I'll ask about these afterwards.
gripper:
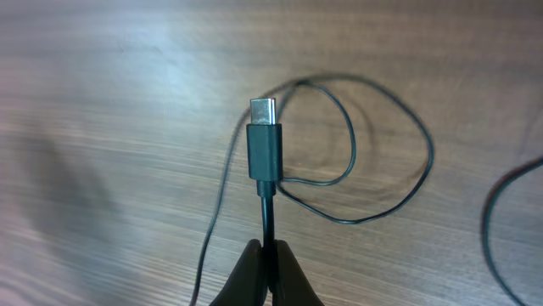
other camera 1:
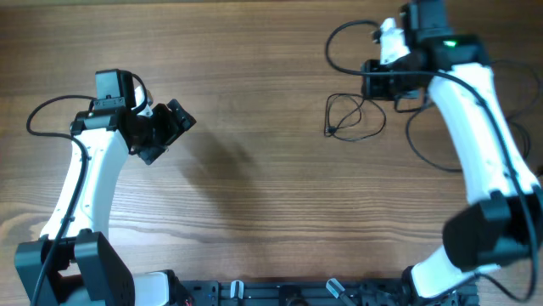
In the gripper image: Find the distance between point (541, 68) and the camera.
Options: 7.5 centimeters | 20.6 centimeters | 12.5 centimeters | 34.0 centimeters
20.6 centimeters
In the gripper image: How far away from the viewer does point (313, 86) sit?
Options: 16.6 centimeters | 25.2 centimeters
25.2 centimeters
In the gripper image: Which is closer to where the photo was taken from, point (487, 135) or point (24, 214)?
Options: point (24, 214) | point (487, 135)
point (487, 135)
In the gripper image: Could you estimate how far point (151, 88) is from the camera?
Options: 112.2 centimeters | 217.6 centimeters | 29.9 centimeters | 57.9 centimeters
29.9 centimeters
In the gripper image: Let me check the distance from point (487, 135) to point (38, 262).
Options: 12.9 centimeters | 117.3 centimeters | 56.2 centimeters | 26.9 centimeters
56.2 centimeters
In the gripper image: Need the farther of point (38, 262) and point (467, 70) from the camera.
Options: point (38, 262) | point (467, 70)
point (38, 262)
